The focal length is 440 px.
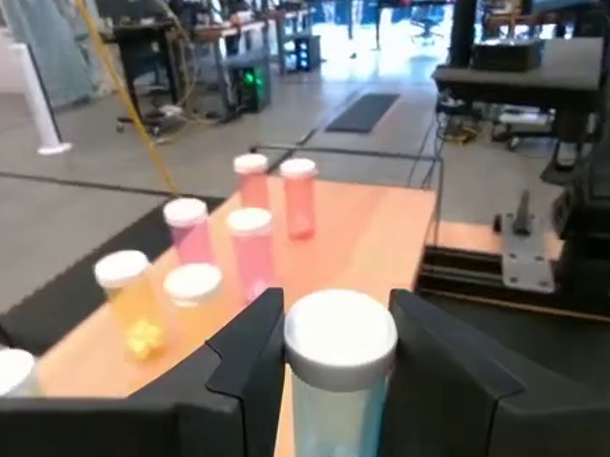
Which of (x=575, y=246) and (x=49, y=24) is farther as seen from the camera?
(x=49, y=24)

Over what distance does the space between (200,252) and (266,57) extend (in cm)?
494.2

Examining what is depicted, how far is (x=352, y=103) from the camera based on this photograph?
181.08 inches

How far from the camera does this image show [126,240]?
239.4 centimetres

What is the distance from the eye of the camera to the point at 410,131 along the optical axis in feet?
12.307

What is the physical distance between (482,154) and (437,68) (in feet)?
8.268

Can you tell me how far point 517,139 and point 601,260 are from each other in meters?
3.290

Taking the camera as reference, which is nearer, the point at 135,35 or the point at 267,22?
the point at 135,35

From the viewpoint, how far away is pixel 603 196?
0.415m

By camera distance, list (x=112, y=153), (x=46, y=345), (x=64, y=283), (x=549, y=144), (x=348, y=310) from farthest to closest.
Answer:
1. (x=112, y=153)
2. (x=549, y=144)
3. (x=64, y=283)
4. (x=46, y=345)
5. (x=348, y=310)

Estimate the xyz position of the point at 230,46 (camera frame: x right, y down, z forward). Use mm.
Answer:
(-813, -1970, 4743)

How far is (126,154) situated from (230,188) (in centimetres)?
126.7

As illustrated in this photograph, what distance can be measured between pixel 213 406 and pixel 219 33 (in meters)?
4.864

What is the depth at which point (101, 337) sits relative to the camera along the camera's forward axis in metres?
0.268

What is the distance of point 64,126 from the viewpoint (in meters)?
4.556

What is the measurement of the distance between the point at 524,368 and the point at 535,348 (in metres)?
0.433

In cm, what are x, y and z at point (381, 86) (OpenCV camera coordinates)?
(86.9, -161.9, 505.7)

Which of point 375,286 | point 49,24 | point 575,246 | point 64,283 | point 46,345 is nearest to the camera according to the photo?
point 375,286

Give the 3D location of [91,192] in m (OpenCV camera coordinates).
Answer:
(-1.508, -0.256, 3.035)

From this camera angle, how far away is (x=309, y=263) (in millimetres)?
330

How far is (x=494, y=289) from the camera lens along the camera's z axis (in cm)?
50.4

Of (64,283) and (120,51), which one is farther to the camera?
(120,51)

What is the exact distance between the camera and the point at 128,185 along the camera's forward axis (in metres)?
3.074
